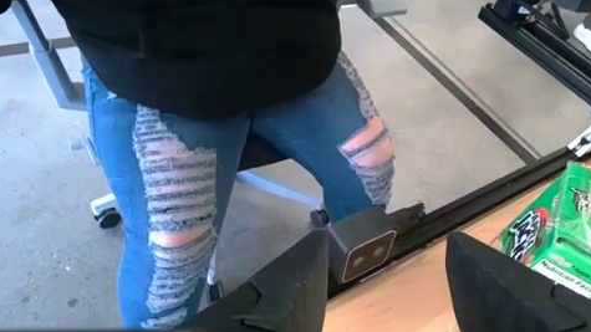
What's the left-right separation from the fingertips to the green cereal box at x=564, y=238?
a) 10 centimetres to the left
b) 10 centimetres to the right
b
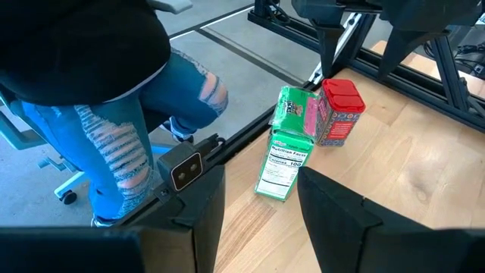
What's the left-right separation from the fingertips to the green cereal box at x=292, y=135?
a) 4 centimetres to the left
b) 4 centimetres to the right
b
